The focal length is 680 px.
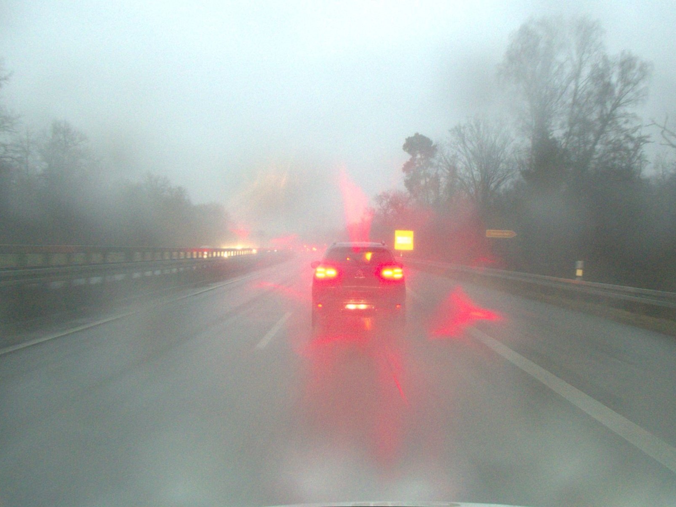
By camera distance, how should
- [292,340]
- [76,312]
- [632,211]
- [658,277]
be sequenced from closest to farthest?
1. [292,340]
2. [76,312]
3. [658,277]
4. [632,211]

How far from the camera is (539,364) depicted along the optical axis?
30.6ft

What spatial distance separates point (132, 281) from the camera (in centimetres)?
2361

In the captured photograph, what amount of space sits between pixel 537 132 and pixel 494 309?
18.1 metres

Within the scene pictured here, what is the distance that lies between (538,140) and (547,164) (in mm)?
1712

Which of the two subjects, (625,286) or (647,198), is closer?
(625,286)

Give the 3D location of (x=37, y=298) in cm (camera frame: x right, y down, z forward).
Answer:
(-635, 91, 1479)

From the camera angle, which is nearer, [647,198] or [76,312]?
[76,312]

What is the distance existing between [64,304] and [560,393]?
433 inches

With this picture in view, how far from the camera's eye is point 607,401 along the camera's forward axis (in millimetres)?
6869

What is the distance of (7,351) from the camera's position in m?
10.1

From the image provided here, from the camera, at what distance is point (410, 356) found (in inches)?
463

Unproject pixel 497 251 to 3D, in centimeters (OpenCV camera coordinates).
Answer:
(808, -12, 3427)

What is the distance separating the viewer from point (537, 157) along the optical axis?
4763 centimetres

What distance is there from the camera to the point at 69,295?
1609 centimetres

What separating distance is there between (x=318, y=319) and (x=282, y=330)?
65 cm

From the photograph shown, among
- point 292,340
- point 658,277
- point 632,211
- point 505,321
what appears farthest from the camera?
point 505,321

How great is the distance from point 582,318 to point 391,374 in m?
9.83

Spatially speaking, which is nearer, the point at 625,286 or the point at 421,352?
the point at 421,352

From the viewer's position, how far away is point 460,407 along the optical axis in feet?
22.9

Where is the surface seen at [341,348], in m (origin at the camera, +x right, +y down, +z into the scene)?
(0.06, 1.55, 11.75)

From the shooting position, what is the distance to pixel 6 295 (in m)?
14.2

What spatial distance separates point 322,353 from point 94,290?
767 centimetres
